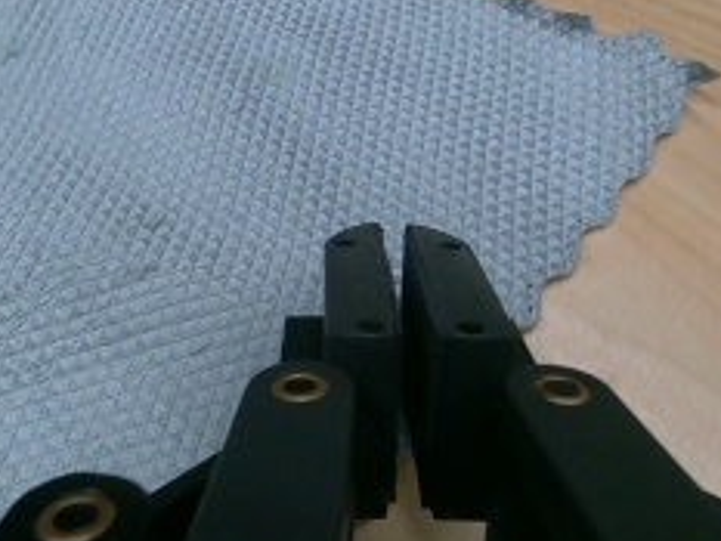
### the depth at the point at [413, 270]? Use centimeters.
about 9 centimeters

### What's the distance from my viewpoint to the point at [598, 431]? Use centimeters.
about 6 centimeters

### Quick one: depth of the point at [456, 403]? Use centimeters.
about 7 centimeters

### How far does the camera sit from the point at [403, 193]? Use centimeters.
about 13 centimeters

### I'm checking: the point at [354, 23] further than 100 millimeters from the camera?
yep

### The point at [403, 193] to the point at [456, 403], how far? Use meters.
about 0.06 meters

